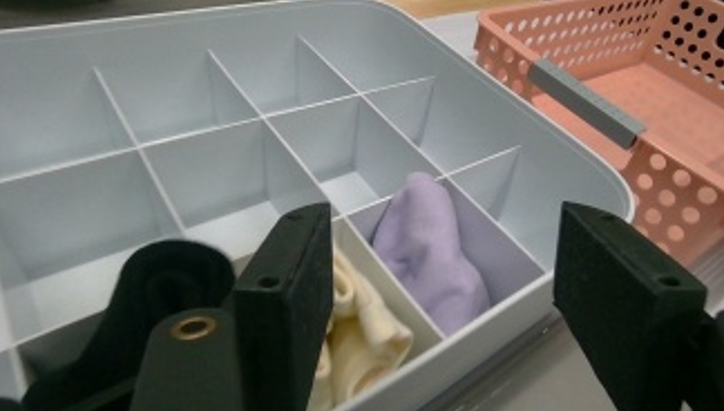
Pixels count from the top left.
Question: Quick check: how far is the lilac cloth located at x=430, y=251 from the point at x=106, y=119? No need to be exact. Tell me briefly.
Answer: Close to 206 mm.

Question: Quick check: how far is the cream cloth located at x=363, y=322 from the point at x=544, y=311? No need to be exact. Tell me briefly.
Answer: Close to 113 mm.

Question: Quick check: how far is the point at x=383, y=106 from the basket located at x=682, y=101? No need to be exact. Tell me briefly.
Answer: Close to 337 mm.

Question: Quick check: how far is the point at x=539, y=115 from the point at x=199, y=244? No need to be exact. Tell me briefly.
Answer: Close to 185 mm.

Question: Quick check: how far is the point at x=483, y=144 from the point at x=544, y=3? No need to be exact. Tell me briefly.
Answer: Close to 149 mm.

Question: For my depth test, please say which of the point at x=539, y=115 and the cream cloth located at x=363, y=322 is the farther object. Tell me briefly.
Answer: Probably the point at x=539, y=115.

